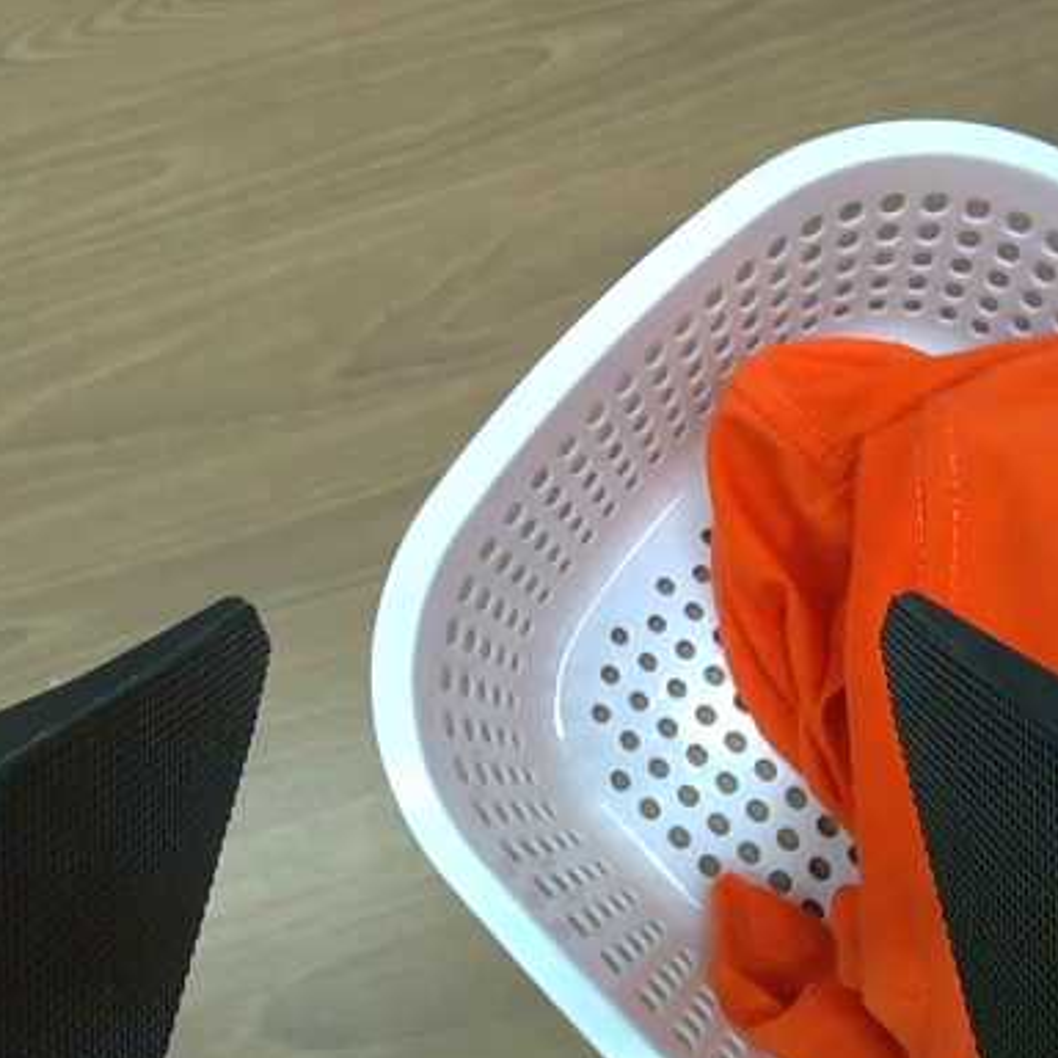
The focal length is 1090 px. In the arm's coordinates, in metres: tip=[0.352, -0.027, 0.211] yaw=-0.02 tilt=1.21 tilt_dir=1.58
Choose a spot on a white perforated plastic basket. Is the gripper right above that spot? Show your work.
White perforated plastic basket: pixel (442, 643)
Going straight down, the gripper lands at: (649, 755)
Gap right in the picture ≈ -0.048 m
Gap up in the picture ≈ 0.022 m
Picture right, in the arm's axes = (cos(yaw), sin(yaw)) = (cos(-0.02), sin(-0.02)) = (1.000, -0.020)
Picture up, in the arm's axes = (-sin(yaw), cos(yaw)) = (0.020, 1.000)
Move = gap right × picture right + gap up × picture up = -0.048 × (1.000, -0.020) + 0.022 × (0.020, 1.000) = (-0.048, 0.023) m
New position = tip + move = (0.352, -0.027) + (-0.048, 0.023) = (0.304, -0.004) m
Distance to move = √((-0.048)² + 0.023²) = 0.053 m
Lined up (within 0.02 m)? 0.053 ≥ 0.02, so no
